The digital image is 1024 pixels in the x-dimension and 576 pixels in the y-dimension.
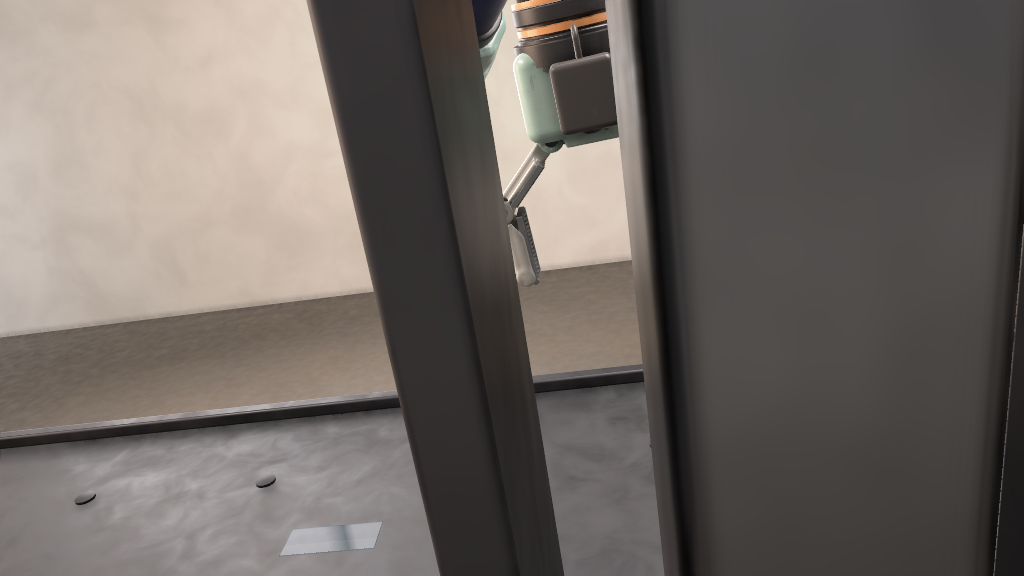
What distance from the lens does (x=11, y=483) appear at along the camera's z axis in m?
1.205

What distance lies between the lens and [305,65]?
395.3 centimetres

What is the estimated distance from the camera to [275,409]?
125.7 cm

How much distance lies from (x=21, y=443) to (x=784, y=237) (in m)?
1.466

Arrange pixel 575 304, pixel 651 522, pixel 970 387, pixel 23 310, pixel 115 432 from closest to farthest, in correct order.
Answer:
pixel 970 387
pixel 651 522
pixel 115 432
pixel 575 304
pixel 23 310

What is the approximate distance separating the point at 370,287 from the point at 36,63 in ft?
6.894

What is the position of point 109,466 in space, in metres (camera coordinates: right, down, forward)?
(-0.636, 0.282, 1.208)

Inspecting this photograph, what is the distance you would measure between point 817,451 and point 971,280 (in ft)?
0.206

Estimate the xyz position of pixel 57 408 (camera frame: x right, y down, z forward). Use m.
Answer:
(-2.105, 0.558, 3.538)

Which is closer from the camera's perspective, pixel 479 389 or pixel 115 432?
pixel 479 389

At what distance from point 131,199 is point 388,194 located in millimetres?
4630

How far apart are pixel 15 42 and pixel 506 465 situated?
4.781 meters

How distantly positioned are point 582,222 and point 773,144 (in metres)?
3.996

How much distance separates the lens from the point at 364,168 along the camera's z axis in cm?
18.0

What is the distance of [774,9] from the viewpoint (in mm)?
181

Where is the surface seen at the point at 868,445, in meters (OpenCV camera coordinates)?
(0.103, 0.046, 0.221)

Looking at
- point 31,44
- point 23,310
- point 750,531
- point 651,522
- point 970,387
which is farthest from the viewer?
point 23,310

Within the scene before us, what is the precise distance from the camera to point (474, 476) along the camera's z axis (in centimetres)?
21.0

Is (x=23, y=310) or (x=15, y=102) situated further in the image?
(x=23, y=310)

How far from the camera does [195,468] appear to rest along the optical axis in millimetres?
1161

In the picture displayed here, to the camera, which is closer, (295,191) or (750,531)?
(750,531)

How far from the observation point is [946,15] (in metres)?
0.179

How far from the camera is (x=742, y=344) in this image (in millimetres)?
212
